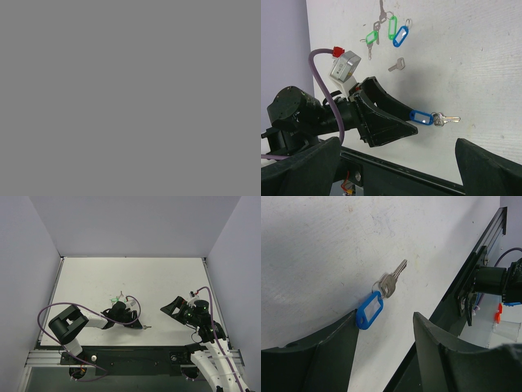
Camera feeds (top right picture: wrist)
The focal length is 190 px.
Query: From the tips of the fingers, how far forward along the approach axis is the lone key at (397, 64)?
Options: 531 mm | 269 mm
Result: 269 mm
